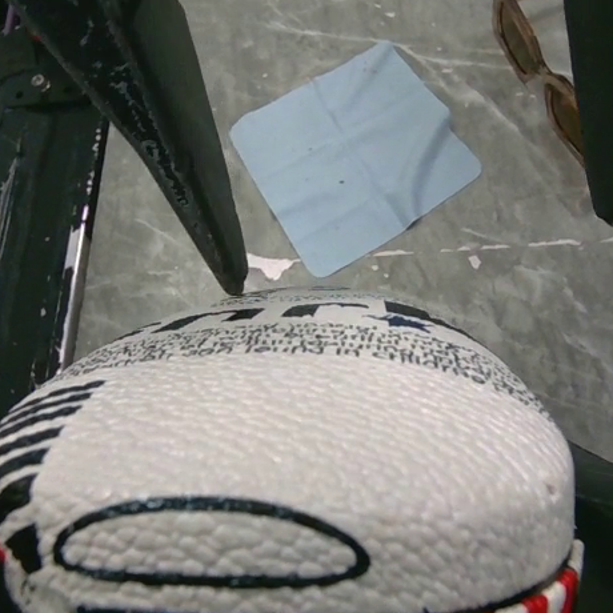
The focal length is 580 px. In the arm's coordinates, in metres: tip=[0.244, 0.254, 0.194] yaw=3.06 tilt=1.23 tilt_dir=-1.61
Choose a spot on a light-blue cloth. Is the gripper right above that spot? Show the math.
Light-blue cloth: at (356, 156)
Spot straight below the gripper: (382, 460)
Offset right in the image ≈ -0.012 m
Offset up in the image ≈ 0.197 m
Image right, in the arm's axes = (cos(yaw), sin(yaw)) = (cos(3.06), sin(3.06)) = (-0.997, 0.082)
Image up, in the arm's axes = (-sin(yaw), cos(yaw)) = (-0.082, -0.997)
Move = offset right × image right + offset up × image up = -0.012 × (-0.997, 0.082) + 0.197 × (-0.082, -0.997) = (-0.004, -0.197) m
Target = tip + move = (0.244, 0.254) + (-0.004, -0.197) = (0.240, 0.057) m
Distance to move = √((-0.004)² + (-0.197)²) = 0.197 m
Lined up (within 0.02 m)? 0.197 ≥ 0.02, so no
